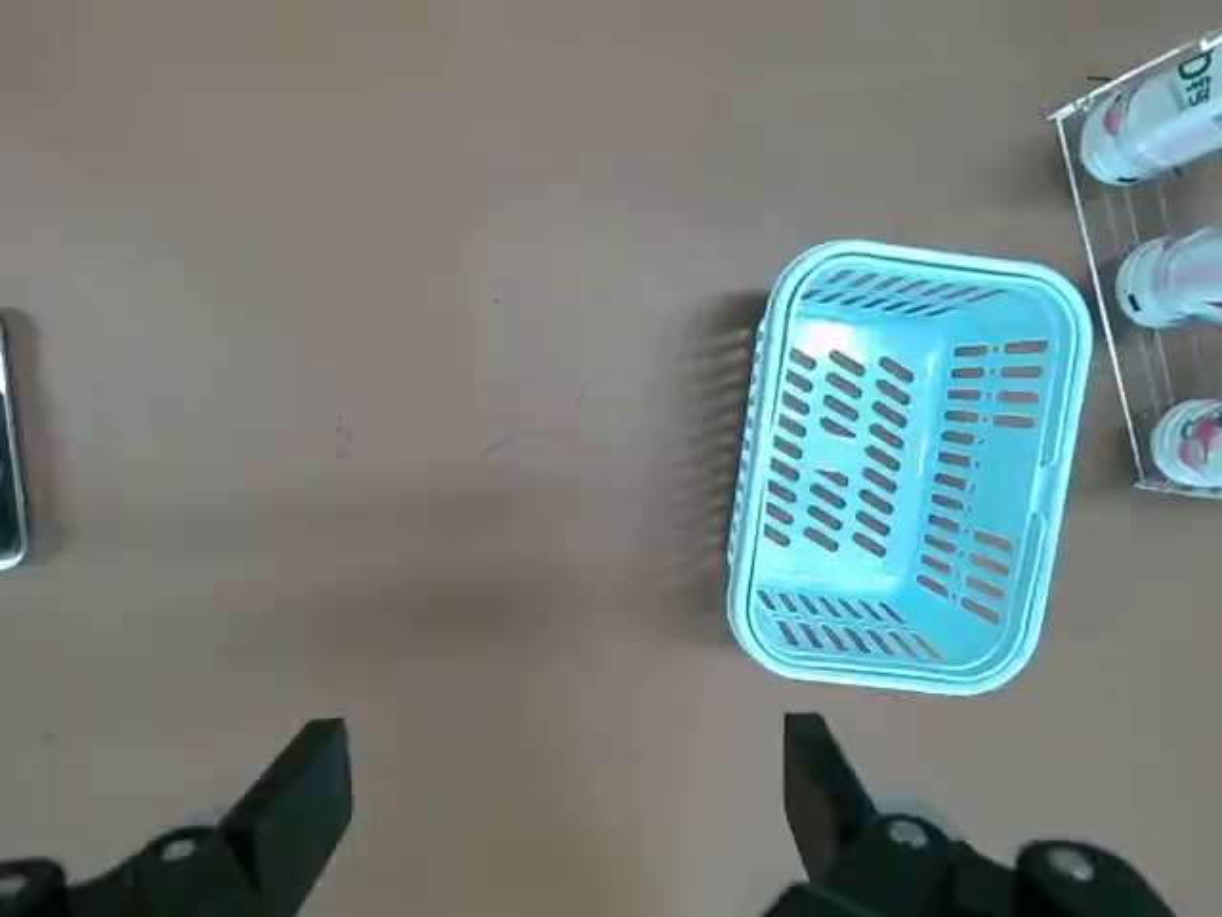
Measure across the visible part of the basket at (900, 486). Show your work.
Real size ≈ 27.6 cm
Opposite edges: (864, 686), (936, 253)
Size in the image = sqrt((936 - 864)^2 + (686 - 253)^2) = 439 px
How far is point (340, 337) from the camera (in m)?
0.58
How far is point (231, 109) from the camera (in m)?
0.57
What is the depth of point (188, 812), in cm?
61.9
